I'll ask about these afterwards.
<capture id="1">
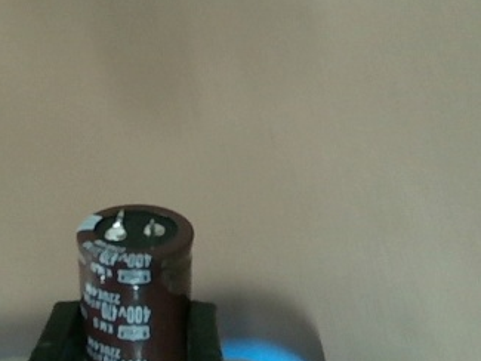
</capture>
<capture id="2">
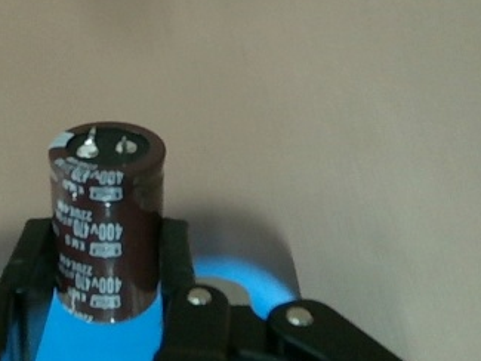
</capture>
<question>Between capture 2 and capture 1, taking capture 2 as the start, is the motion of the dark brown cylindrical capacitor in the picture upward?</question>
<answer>no</answer>
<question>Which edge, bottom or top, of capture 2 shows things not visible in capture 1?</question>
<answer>bottom</answer>
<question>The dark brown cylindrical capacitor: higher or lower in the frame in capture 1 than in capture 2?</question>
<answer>lower</answer>
